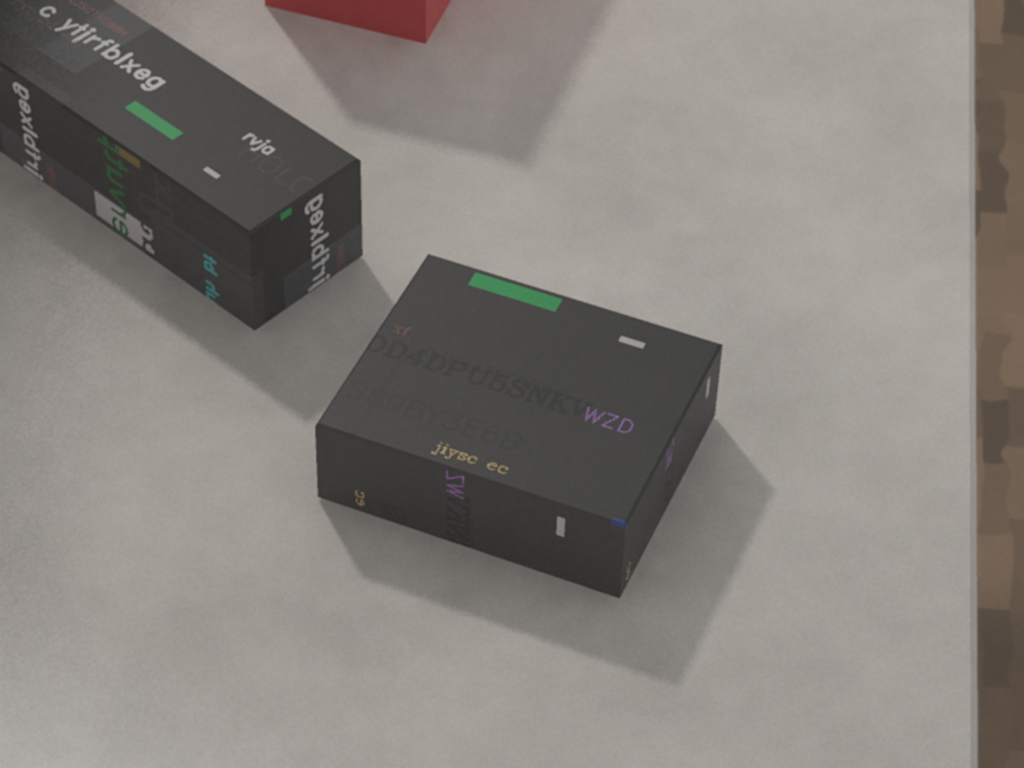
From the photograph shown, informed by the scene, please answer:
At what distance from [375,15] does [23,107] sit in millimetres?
121

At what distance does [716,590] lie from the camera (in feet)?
2.362

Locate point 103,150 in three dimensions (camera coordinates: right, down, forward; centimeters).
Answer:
(-11.3, -6.5, 78.6)

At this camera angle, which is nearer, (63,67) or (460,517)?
(460,517)

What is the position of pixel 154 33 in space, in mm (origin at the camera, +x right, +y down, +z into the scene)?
(-102, -100, 812)

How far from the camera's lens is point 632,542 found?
71.0cm

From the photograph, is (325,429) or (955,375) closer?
(325,429)

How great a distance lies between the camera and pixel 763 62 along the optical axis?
2.847 ft

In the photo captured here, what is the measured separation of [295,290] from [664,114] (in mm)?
135

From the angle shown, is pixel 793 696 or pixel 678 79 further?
pixel 678 79

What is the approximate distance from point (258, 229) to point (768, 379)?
0.473ft

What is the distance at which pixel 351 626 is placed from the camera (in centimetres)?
70.9

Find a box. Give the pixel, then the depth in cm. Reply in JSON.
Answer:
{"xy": [519, 423], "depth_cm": 72.0}

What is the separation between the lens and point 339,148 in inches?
30.67

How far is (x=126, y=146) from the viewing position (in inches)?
30.61

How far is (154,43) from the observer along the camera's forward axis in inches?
31.85

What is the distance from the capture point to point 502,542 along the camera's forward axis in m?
0.720

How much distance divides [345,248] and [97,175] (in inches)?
2.86
